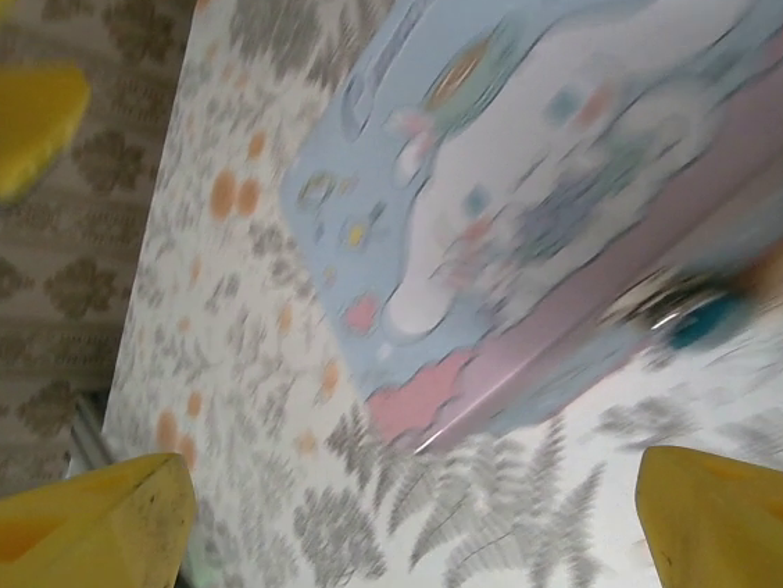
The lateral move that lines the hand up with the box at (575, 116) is 4 cm to the right.
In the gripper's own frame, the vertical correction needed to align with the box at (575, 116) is 5 cm up.
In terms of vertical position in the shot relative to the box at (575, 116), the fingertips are further down.
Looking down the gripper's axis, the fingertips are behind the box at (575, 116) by 7 cm.
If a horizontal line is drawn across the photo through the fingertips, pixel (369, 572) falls below it.
